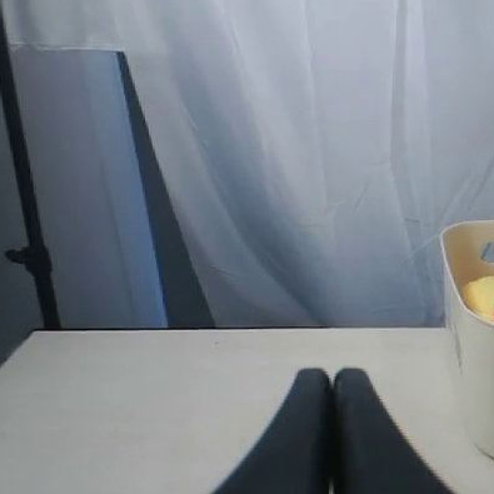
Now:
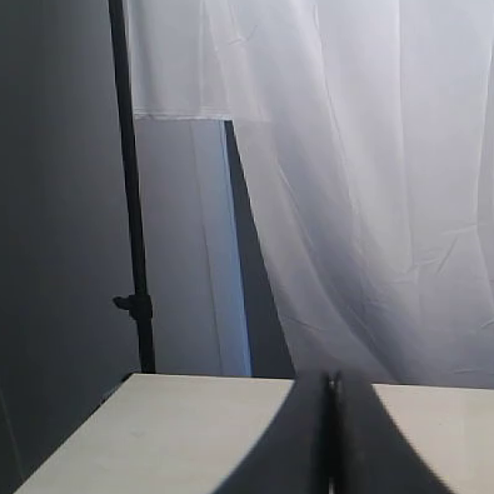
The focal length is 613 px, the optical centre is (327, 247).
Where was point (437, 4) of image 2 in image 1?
out of view
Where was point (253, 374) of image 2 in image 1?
[169, 324]
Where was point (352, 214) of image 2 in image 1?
[262, 154]
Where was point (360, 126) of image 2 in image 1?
[267, 60]
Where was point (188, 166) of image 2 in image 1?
[80, 105]
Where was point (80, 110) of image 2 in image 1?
out of view
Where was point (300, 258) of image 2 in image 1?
[211, 202]
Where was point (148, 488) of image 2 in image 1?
[53, 454]
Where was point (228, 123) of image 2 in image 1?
[120, 54]
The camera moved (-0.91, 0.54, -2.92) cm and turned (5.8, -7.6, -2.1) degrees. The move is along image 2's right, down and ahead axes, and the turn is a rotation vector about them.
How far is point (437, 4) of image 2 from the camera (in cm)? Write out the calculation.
In image 1: out of view, so can't triangulate
Depth ~ 78.5 cm
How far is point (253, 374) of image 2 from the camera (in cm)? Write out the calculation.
In image 1: (169, 324)
Lens distortion: small
With the camera's turn undone = (169, 324) rotated by (-5.8, 7.6, 2.1) degrees = (248, 381)
Disparity in y = 381 - 374 = 7 px, too small to triangulate
Depth ~ 120.0 cm
